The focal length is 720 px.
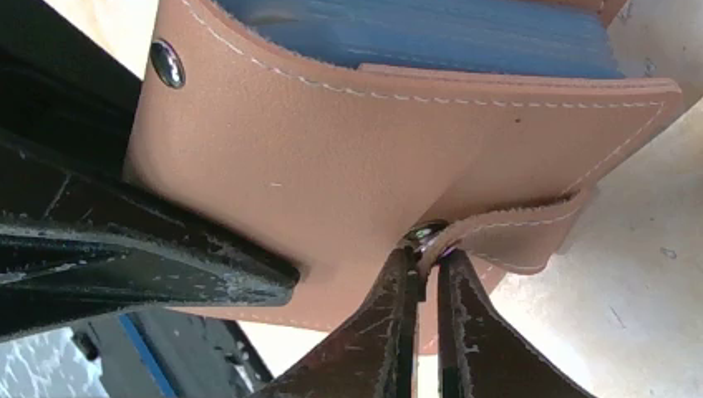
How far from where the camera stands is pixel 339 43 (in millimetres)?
93

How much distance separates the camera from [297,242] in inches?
5.36

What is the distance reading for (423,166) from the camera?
0.356 ft

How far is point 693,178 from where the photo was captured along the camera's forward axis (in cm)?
12.2

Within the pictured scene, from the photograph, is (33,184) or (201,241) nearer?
(33,184)

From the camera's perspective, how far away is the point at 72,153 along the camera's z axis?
0.12m

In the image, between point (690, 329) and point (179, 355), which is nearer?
point (690, 329)

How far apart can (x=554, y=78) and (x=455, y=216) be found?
33mm

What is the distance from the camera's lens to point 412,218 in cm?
12.3

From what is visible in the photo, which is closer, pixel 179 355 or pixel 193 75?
pixel 193 75

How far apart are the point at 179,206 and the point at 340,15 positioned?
4.9 centimetres

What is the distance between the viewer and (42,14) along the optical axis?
118 millimetres

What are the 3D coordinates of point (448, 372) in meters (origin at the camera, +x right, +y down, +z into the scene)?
(0.012, 0.021, 0.088)

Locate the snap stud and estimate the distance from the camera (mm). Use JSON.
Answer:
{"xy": [166, 62], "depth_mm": 97}

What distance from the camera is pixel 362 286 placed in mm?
153

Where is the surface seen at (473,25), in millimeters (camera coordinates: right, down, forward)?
(18, -25, 101)

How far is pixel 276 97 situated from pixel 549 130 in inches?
1.58

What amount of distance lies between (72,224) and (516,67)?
70mm
